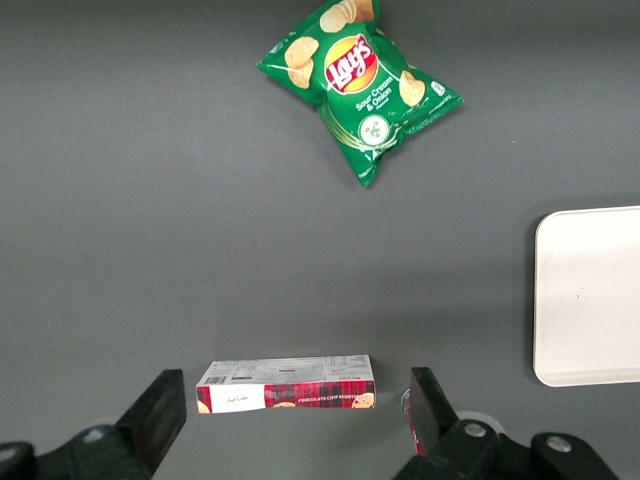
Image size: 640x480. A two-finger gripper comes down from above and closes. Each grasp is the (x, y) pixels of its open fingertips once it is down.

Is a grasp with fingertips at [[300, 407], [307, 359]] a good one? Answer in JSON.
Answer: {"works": true}

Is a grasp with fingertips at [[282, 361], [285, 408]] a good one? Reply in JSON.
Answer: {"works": true}

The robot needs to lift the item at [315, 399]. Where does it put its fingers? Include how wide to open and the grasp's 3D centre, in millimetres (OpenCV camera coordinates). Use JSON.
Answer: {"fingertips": [[291, 408], [299, 358]], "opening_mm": 76, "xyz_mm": [-38, 191, 533]}

